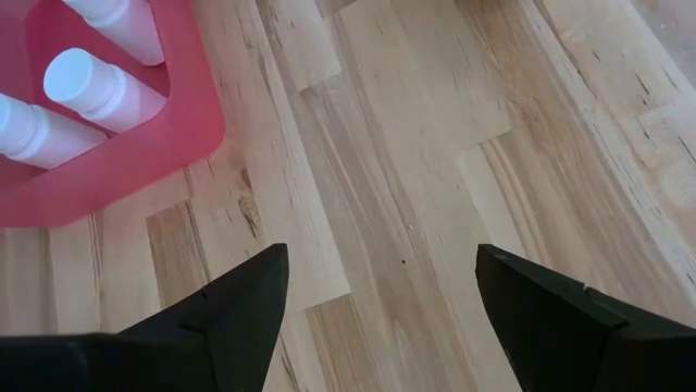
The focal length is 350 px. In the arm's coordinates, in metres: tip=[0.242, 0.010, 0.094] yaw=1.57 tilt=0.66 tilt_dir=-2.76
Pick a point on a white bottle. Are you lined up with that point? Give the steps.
White bottle: pixel (88, 85)
Going straight down, the gripper lands at: (422, 271)
Gap right in the picture: about -0.186 m
Gap up in the picture: about 0.107 m
Picture right, in the arm's axes = (cos(yaw), sin(yaw)) = (cos(1.57), sin(1.57)) = (0.001, 1.000)
Picture up, in the arm's axes = (-sin(yaw), cos(yaw)) = (-1.000, 0.001)
Move = gap right * picture right + gap up * picture up = -0.186 * (0.001, 1.000) + 0.107 * (-1.000, 0.001) = (-0.107, -0.186) m
Target = tip + move = (0.242, 0.010) + (-0.107, -0.186) = (0.135, -0.176) m
Length of the move = sqrt((-0.107)^2 + (-0.186)^2) = 0.215 m
Lined up (within 0.02 m)? 0.215 >= 0.02, so no
